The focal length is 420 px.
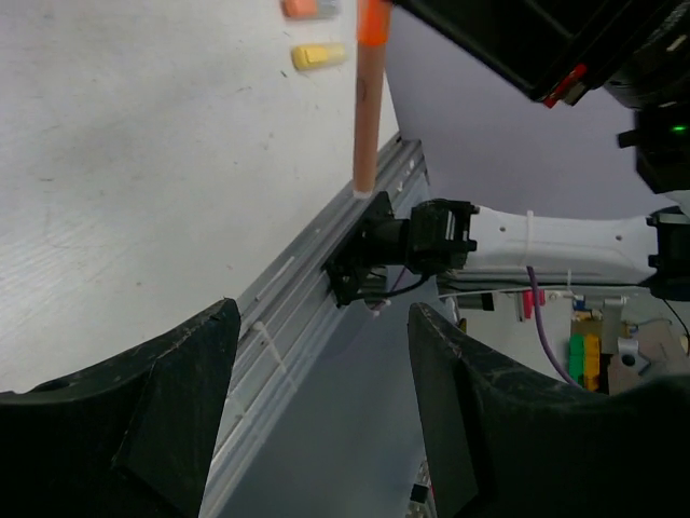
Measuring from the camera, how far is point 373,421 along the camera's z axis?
2.042 ft

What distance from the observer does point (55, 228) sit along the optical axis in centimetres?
25.0

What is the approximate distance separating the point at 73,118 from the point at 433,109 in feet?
1.973

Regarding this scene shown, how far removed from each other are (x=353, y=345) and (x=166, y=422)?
49.0 centimetres

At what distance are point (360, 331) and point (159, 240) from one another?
0.342 metres

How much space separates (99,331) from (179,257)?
0.080 m

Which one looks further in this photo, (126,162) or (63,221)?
(126,162)

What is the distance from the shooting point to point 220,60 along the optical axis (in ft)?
1.198

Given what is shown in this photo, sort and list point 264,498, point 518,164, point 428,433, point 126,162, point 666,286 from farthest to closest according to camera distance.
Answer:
point 518,164, point 666,286, point 264,498, point 126,162, point 428,433

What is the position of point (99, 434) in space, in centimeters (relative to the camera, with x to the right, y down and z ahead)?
(-3.7, 2.7, 6.5)

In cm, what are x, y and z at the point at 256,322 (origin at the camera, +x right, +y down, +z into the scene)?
(-7.8, 5.7, 40.8)

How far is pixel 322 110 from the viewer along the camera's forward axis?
0.507 m

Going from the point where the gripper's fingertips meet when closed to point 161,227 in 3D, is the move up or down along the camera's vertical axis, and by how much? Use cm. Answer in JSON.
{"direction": "up", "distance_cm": 4.3}

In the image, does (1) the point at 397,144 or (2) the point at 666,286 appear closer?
(2) the point at 666,286

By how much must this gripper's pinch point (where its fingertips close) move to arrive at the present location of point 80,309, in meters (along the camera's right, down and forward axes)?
(-0.155, 0.012, 0.112)

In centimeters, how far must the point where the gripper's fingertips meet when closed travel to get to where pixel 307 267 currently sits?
33.4

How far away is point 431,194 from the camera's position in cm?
83.8

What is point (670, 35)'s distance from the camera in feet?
0.609

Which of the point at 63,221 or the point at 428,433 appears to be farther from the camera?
the point at 63,221

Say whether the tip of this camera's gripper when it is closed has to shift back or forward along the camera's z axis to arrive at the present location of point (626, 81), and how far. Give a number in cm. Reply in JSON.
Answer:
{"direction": "forward", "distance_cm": 6.0}

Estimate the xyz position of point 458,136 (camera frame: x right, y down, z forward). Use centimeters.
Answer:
(21.4, -22.2, 74.3)

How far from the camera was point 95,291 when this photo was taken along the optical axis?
27.0cm

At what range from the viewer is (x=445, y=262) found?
499 mm

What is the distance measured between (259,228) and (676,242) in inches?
16.97

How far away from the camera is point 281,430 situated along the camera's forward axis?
17.26 inches

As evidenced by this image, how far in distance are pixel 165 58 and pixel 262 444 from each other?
1.147 feet

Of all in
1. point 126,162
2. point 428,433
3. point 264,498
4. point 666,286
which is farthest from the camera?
point 666,286
